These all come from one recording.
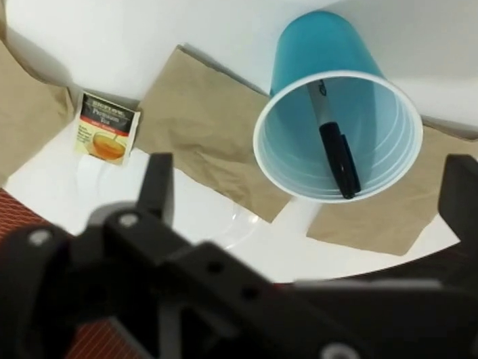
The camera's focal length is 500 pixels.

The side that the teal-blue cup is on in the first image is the right.
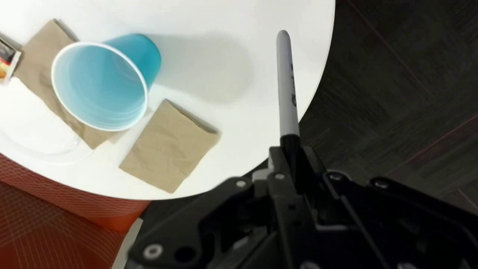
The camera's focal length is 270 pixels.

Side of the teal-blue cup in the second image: left.
